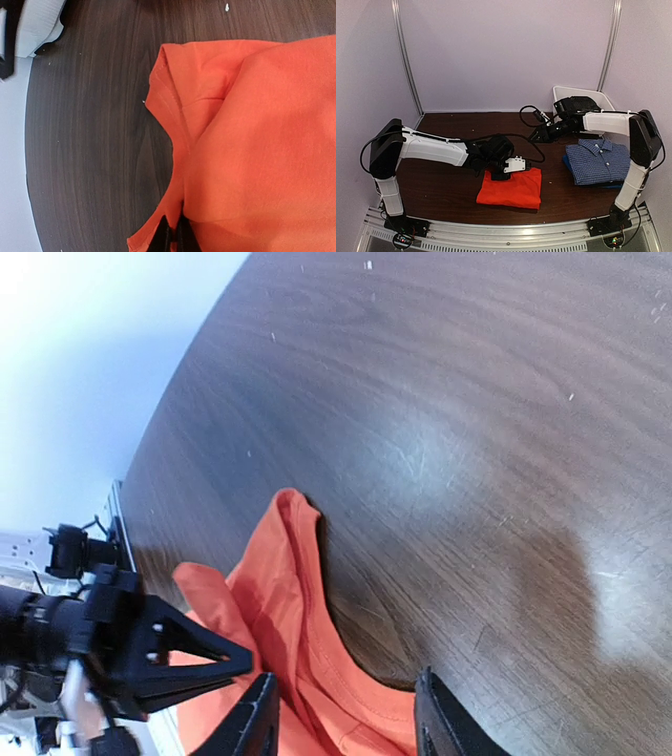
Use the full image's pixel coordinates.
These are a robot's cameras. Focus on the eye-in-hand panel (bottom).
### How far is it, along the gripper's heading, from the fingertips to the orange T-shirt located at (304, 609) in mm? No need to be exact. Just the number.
138

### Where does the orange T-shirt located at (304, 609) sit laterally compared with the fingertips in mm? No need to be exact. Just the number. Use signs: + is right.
-29

